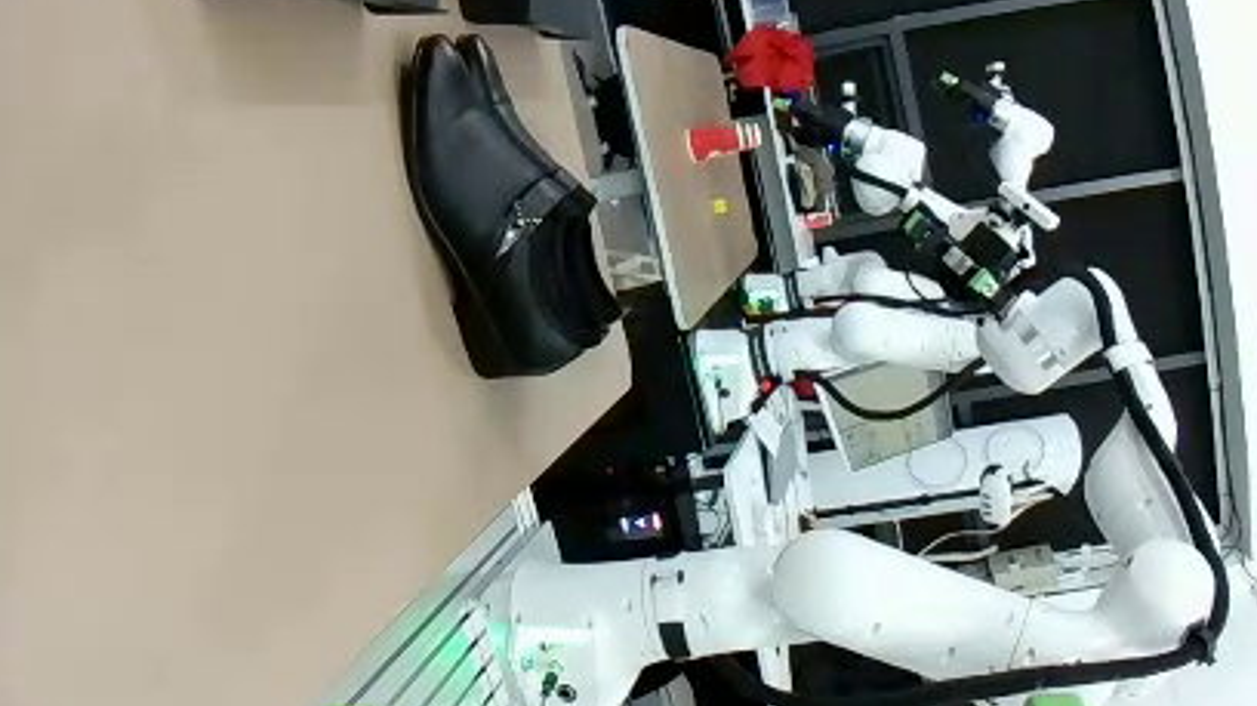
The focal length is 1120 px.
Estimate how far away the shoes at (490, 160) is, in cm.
86.0
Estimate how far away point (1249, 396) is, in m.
3.84
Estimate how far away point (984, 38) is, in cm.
398.3
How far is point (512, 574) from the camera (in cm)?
114.9
